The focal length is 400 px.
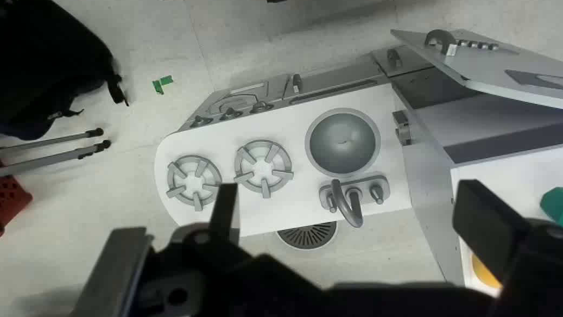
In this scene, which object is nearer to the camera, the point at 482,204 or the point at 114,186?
the point at 482,204

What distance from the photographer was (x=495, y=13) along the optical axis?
116.1cm

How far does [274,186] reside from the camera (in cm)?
94.5

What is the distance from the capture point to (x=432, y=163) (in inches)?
22.20

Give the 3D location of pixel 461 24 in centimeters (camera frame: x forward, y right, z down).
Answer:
(118.4, 53.5, -39.7)

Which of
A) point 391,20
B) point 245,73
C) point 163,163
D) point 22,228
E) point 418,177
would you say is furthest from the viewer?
point 22,228

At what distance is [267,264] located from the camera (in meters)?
0.095

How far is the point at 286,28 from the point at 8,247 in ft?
5.049

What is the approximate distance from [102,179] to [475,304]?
5.343 ft

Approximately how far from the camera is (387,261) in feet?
5.090

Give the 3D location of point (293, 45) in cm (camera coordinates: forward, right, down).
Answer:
(126.0, 3.9, -35.7)

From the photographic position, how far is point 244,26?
1246mm

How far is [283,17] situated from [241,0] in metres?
0.137

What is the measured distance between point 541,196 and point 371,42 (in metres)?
0.873

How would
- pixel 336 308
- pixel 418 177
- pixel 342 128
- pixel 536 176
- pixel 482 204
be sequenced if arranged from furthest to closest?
pixel 342 128 > pixel 418 177 > pixel 536 176 > pixel 482 204 > pixel 336 308

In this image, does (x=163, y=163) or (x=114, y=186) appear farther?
(x=114, y=186)

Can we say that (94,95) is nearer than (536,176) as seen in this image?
No

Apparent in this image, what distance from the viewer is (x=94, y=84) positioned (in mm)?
1283

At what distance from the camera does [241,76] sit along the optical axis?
131.3 centimetres

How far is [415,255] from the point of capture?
152.7 centimetres

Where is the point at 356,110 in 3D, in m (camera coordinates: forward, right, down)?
(0.864, 0.163, -0.104)

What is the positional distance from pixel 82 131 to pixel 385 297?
1564mm
